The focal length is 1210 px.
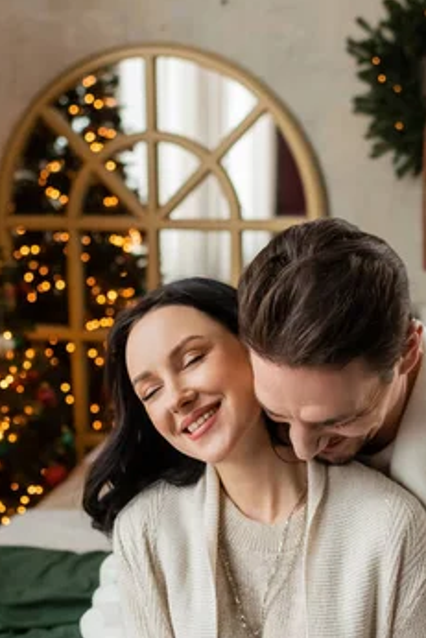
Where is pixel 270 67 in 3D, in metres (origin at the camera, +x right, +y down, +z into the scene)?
(0.18, -0.78, 3.78)

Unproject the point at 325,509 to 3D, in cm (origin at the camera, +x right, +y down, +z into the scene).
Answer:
(13, 22, 141)

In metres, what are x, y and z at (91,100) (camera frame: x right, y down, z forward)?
(-0.39, -0.70, 3.94)

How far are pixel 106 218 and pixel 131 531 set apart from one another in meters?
2.53

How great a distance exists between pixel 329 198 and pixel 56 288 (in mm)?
958

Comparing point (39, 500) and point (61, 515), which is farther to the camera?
point (39, 500)

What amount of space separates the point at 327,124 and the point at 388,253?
2580 millimetres

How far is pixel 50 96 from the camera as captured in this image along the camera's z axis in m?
3.93

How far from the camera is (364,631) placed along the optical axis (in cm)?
136

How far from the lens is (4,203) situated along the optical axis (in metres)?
3.99

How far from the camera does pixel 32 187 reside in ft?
13.2

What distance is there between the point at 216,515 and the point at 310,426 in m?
0.24

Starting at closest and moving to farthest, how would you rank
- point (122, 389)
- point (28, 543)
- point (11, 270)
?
point (122, 389) → point (28, 543) → point (11, 270)

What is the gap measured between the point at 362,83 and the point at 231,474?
2.45 meters

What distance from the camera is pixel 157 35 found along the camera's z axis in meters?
3.87

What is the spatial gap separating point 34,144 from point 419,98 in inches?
50.4

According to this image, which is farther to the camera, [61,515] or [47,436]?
[47,436]

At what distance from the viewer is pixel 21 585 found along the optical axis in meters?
2.43

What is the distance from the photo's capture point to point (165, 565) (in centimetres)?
145

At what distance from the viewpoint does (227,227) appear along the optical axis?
12.6 feet

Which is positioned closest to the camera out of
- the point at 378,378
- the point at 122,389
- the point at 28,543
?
the point at 378,378

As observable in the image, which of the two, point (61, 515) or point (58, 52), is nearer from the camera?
point (61, 515)

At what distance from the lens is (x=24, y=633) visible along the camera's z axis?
2351 mm
